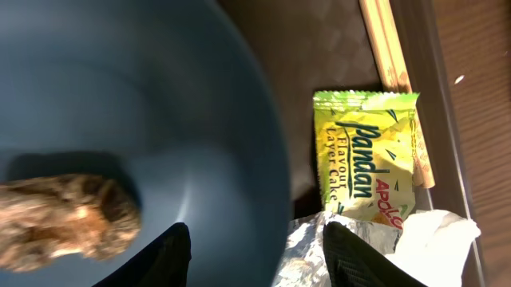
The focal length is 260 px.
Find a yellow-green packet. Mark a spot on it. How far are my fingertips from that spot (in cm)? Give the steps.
Where the fingertips would meet: pixel (254, 235), depth ~ 9.5 cm
Yellow-green packet: pixel (364, 127), depth ~ 14.3 cm
Forward = object depth - fingertip depth = 14.3 - 9.5 = 4.8 cm
Right of the fingertips ~ 6.0 cm
Down from the fingertips ~ -4.3 cm
Total distance = sqrt(forward**2 + right**2 + down**2) = sqrt(4.8**2 + 6.0**2 + (-4.3)**2) = 8.8 cm
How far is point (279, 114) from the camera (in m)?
0.14
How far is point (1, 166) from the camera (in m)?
0.12
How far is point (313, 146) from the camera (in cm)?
14.8
